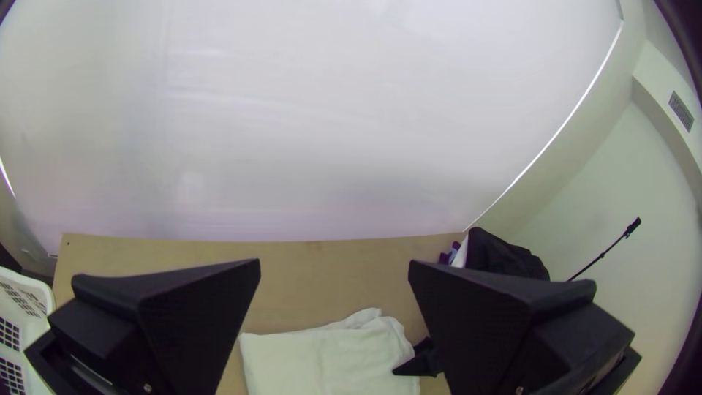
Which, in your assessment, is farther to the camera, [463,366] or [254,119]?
[254,119]

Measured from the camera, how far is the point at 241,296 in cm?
8.7

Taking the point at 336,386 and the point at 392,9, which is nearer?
the point at 392,9

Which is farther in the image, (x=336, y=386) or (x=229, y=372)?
(x=336, y=386)

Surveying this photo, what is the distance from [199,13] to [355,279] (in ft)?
1.91

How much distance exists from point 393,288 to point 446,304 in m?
0.52

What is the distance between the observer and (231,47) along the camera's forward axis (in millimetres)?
306

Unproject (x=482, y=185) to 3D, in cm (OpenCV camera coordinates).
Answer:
(56.1, -6.4, 83.3)

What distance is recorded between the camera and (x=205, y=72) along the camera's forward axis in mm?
321

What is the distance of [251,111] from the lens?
1.324 ft

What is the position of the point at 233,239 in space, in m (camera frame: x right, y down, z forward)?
(-0.281, 0.105, 0.667)

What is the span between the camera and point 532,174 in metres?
0.88

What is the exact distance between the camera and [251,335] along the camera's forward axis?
1.243ft

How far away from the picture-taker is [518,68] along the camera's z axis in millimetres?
444

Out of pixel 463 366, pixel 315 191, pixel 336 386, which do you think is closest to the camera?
pixel 463 366

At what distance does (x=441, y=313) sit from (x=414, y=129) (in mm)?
526

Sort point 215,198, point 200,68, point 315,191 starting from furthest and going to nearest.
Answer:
point 315,191, point 215,198, point 200,68

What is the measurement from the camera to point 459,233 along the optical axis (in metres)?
0.81

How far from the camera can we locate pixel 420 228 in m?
0.92

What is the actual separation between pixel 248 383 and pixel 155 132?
1.522ft

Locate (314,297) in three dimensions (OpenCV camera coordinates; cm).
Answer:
(-3.8, 18.8, 47.5)

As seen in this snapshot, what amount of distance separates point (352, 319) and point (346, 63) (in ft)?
1.57

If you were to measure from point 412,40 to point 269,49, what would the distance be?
247 mm
